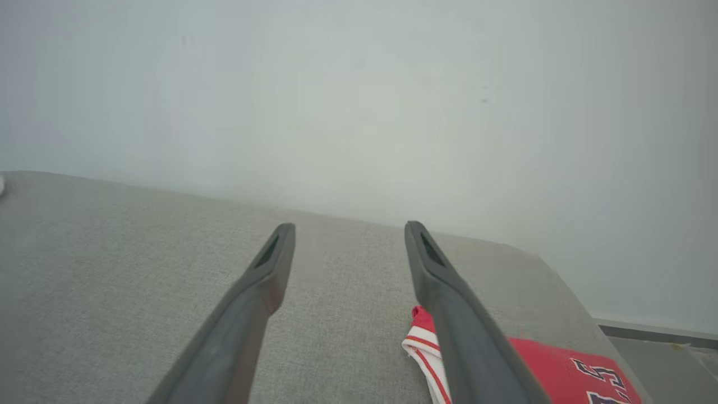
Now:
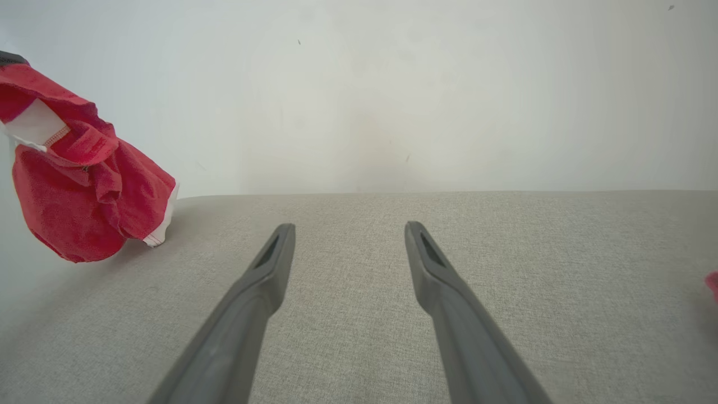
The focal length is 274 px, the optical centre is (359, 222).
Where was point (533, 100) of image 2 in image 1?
[384, 147]
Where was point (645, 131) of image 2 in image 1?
[460, 188]
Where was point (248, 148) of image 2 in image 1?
[112, 126]
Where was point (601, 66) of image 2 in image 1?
[433, 133]
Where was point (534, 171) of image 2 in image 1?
[382, 204]
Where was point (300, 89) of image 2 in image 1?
[178, 81]
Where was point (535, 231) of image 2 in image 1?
[338, 259]
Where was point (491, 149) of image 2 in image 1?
[350, 179]
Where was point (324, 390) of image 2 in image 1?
[94, 384]
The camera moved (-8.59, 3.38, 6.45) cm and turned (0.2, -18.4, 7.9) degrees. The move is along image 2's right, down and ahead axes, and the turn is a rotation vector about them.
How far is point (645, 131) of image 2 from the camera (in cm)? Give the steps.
Match in image 1: (460, 188)
Lens distortion: too large to triangulate
Depth by eye ~ 40.9 cm
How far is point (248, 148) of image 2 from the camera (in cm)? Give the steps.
Match in image 1: (112, 126)
Lens distortion: too large to triangulate
Depth by eye ~ 66.4 cm
